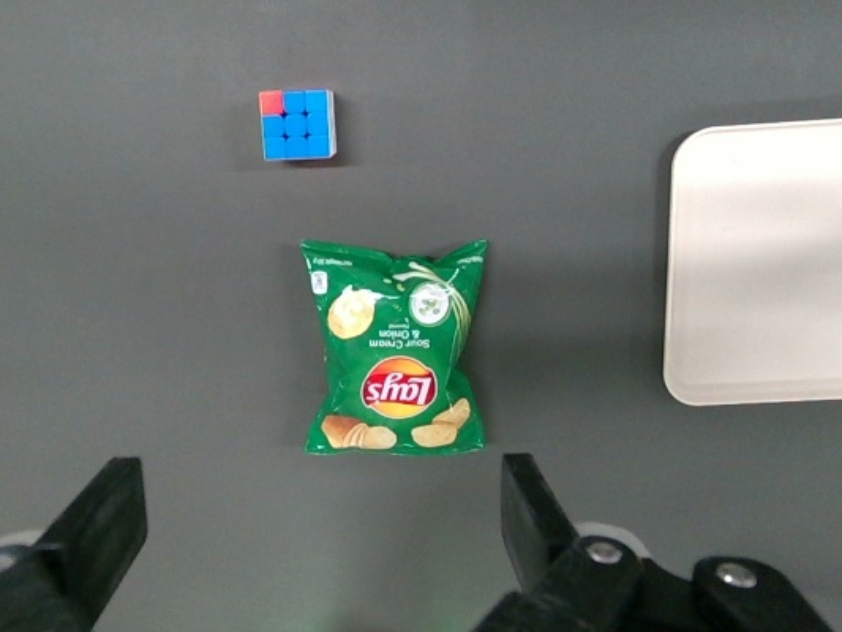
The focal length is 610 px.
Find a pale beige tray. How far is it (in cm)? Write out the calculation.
Pixel: (763, 324)
Edge pixels: (763, 125), (763, 400)
Span in the image = 400 − 125 = 275 px
Physical span ≈ 26.0 cm
Distance from the camera = focal length × physical span ÷ span in the image = 610 × 26.0 ÷ 275 = 57.7 cm
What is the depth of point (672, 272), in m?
0.559
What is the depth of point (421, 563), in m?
0.633
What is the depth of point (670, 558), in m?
0.660
